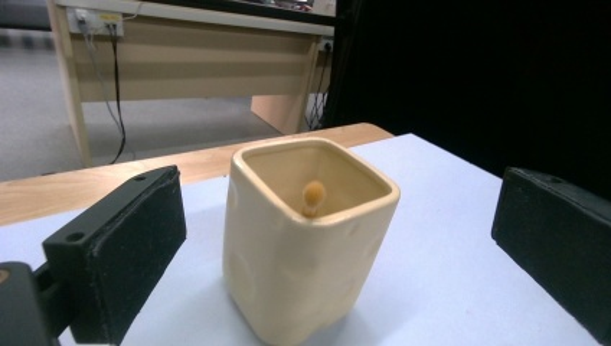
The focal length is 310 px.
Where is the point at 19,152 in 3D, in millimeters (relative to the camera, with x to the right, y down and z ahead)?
(-1392, -102, 1511)

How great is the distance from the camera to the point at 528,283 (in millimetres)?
304

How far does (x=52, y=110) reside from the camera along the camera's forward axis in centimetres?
191.3

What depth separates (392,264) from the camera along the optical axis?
0.962ft

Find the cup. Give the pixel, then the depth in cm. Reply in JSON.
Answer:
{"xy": [307, 238], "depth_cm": 14.9}

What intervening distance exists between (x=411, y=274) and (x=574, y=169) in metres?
1.001

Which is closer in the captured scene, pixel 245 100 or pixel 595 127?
pixel 595 127

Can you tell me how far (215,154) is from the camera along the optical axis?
1.451ft

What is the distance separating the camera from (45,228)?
254 millimetres

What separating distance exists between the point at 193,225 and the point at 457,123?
115.9 centimetres

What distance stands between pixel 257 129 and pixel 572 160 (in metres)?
1.702

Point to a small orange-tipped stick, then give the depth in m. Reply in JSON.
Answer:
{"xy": [313, 196], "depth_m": 0.129}

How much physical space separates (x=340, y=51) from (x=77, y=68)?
109.7 cm

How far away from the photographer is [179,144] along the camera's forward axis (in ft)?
5.899

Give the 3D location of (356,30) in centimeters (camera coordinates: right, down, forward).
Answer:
(22.5, -62.5, 137.2)

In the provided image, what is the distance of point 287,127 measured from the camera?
211.5 cm

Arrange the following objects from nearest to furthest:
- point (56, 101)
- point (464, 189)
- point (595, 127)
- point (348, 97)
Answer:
1. point (464, 189)
2. point (595, 127)
3. point (348, 97)
4. point (56, 101)

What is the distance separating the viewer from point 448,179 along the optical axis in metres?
0.465

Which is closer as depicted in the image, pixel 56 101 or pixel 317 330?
pixel 317 330
